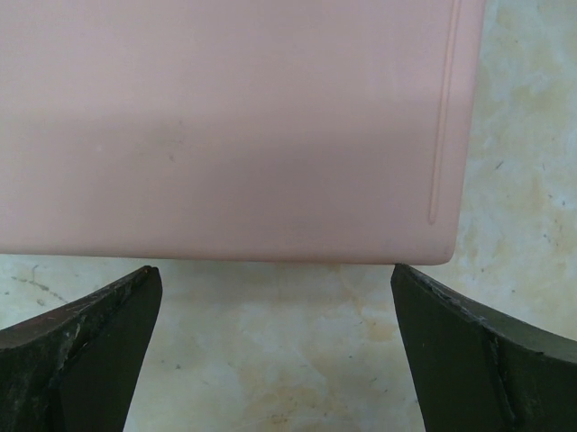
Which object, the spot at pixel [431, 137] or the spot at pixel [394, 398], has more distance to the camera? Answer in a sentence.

The spot at pixel [394, 398] is more distant.

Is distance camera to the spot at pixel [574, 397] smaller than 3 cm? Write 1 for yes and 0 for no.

0

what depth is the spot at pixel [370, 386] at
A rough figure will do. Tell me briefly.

Roughly 24 cm.

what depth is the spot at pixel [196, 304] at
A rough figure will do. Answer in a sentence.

The depth is 21 cm.

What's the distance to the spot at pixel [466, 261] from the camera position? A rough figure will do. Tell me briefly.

Roughly 24 cm from the viewpoint.

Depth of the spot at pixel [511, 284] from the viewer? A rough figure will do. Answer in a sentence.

The camera is 25 cm from the spot at pixel [511, 284].

